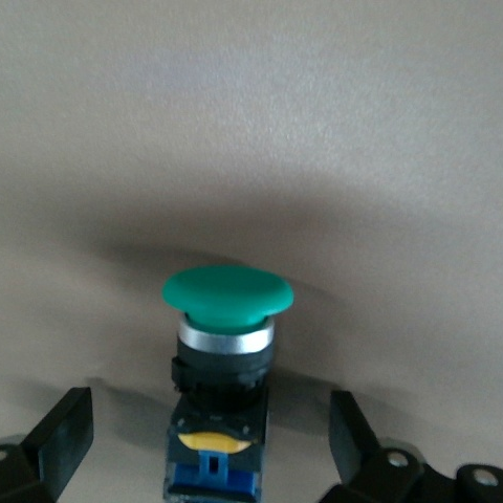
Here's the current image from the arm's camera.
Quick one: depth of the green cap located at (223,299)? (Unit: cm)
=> I'd say 11.4 cm.
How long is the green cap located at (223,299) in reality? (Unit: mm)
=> I make the green cap located at (223,299) about 38 mm.
